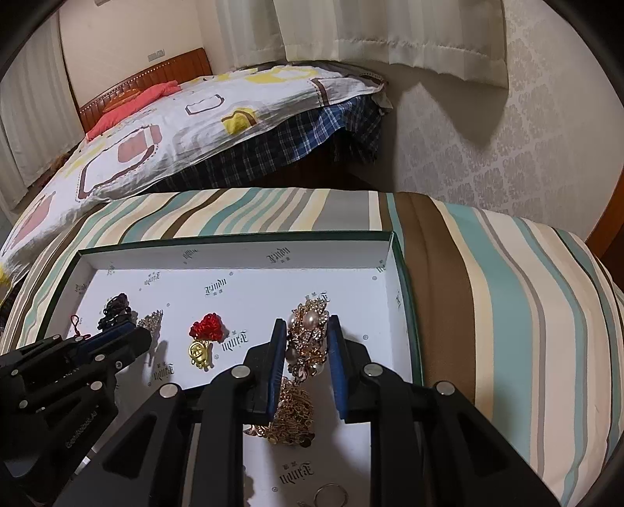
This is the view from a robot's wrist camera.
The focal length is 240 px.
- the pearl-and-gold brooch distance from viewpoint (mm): 132
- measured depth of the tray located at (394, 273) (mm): 139
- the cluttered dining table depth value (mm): Can't see any cluttered dining table.
